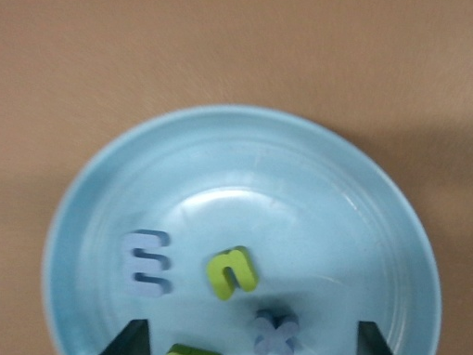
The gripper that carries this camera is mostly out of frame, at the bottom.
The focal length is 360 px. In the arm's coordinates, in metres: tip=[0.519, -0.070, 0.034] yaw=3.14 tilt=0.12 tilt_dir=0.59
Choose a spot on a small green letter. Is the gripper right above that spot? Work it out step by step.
Small green letter: pixel (233, 273)
Spot straight below the gripper: (261, 313)
Gap right in the picture ~ -0.015 m
Gap up in the picture ~ 0.020 m
Picture right, in the arm's axes = (cos(yaw), sin(yaw)) = (cos(3.14), sin(3.14)) = (-1.000, 0.002)
Picture up, in the arm's axes = (-sin(yaw), cos(yaw)) = (-0.002, -1.000)
Move = gap right * picture right + gap up * picture up = -0.015 * (-1.000, 0.002) + 0.020 * (-0.002, -1.000) = (0.015, -0.020) m
Target = tip + move = (0.519, -0.070) + (0.015, -0.020) = (0.534, -0.090) m
Distance to move = sqrt(0.015**2 + (-0.020)**2) = 0.025 m
Lined up (within 0.02 m)? 0.025 >= 0.02, so no
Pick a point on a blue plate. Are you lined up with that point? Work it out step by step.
Blue plate: pixel (364, 220)
Spot straight below the gripper: (261, 313)
Gap right in the picture ~ 0.054 m
Gap up in the picture ~ 0.050 m
Picture right, in the arm's axes = (cos(yaw), sin(yaw)) = (cos(3.14), sin(3.14)) = (-1.000, 0.002)
Picture up, in the arm's axes = (-sin(yaw), cos(yaw)) = (-0.002, -1.000)
Move = gap right * picture right + gap up * picture up = 0.054 * (-1.000, 0.002) + 0.050 * (-0.002, -1.000) = (-0.054, -0.050) m
Target = tip + move = (0.519, -0.070) + (-0.054, -0.050) = (0.465, -0.120) m
Distance to move = sqrt((-0.054)**2 + (-0.050)**2) = 0.074 m
Lined up (within 0.02 m)? 0.074 >= 0.02, so no
